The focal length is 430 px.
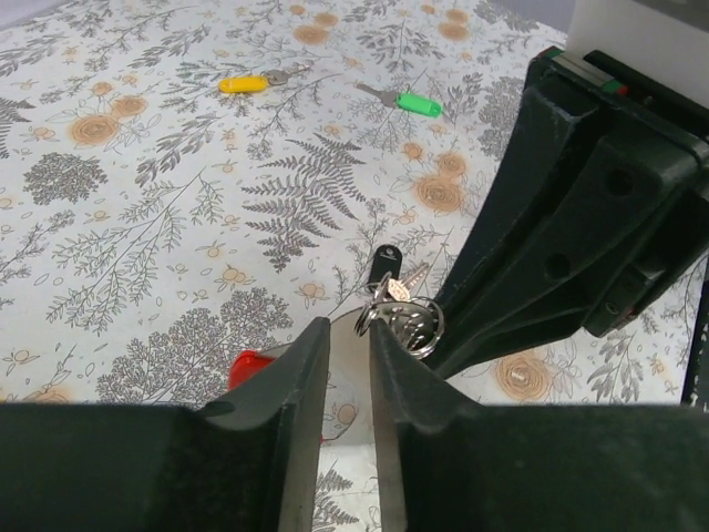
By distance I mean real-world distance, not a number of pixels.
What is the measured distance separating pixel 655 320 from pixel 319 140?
0.325 metres

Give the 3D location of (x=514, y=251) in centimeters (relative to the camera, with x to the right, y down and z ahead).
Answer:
(5.5, -0.7, 15.1)

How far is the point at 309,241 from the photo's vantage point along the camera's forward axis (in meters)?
0.342

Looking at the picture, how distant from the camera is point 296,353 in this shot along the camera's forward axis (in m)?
0.109

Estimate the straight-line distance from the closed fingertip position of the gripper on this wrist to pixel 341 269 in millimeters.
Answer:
184

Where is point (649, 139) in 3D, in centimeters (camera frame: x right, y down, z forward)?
(7.7, -3.5, 11.2)

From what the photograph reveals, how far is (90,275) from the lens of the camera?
11.97 inches

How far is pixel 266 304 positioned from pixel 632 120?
246 mm

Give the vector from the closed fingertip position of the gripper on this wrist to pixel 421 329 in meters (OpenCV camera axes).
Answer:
(0.028, 0.003, 0.011)

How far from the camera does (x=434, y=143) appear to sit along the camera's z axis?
1.379 ft

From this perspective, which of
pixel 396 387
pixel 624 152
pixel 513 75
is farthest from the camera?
pixel 513 75

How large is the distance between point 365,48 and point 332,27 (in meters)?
0.052

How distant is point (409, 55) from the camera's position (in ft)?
1.628

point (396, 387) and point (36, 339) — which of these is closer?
point (396, 387)

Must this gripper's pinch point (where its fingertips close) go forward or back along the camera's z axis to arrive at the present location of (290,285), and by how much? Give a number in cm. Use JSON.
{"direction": "forward", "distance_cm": 17.0}

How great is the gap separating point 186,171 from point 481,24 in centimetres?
43.0

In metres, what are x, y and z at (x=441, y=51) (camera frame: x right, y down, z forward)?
(0.100, -0.262, 0.509)

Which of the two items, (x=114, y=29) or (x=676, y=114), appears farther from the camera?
(x=114, y=29)

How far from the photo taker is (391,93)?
454 millimetres

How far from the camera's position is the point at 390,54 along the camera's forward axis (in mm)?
493

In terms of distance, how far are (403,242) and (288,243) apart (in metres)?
0.093

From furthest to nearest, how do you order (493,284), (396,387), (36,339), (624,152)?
(36,339) → (493,284) → (624,152) → (396,387)

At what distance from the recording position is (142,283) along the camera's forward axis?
0.306m

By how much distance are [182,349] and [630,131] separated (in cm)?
26.9

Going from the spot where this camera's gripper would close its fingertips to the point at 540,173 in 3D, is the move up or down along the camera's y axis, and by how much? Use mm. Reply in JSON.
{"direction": "up", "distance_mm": 49}

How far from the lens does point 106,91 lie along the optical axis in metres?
0.406

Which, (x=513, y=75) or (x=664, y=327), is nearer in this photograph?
(x=664, y=327)
